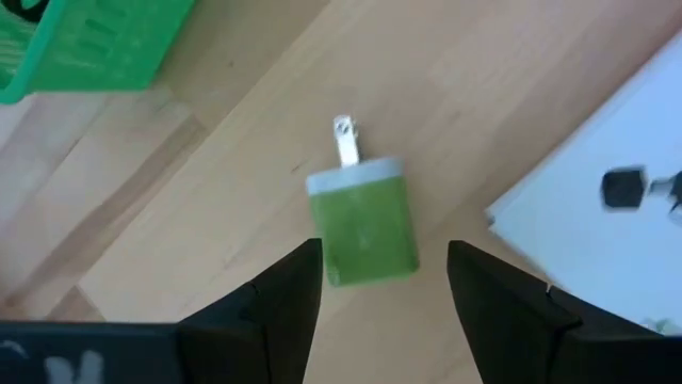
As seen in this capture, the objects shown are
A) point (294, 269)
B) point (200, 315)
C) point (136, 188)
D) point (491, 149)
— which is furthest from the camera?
point (136, 188)

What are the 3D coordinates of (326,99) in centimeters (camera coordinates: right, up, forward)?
(-0.7, 4.0, 14.6)

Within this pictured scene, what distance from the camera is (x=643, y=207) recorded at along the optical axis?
0.114 metres

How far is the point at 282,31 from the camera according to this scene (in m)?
0.148

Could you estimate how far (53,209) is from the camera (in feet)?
0.559

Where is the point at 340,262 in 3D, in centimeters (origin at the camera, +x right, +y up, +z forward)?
(-0.1, -2.2, 11.5)

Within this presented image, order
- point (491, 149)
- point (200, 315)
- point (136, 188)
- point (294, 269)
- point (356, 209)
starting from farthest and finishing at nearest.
point (136, 188), point (491, 149), point (356, 209), point (294, 269), point (200, 315)

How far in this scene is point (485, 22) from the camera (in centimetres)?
13.4

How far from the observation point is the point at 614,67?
0.127 meters

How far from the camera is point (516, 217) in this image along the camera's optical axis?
0.121 m

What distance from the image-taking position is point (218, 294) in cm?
15.8

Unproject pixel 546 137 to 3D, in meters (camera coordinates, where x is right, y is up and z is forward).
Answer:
(0.078, 0.023, 0.132)

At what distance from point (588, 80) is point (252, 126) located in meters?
0.136

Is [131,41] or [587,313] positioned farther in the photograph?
[131,41]

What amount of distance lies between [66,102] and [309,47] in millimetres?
124

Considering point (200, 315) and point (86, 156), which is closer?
point (200, 315)

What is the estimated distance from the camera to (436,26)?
137 millimetres

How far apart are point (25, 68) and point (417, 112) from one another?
0.424ft

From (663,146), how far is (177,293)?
0.199 m

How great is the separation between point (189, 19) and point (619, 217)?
0.188m

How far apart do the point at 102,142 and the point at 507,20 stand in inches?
7.37

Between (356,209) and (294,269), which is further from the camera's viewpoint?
(356,209)

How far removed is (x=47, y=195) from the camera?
17.1 cm
